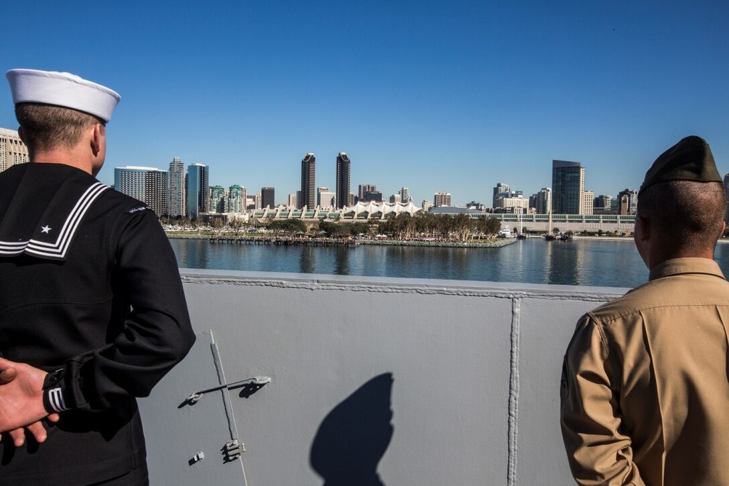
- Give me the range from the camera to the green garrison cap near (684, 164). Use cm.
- 130.3 cm
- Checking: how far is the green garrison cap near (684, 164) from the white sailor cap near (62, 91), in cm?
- 133.9 cm
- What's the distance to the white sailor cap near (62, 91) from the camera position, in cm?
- 142.2 cm
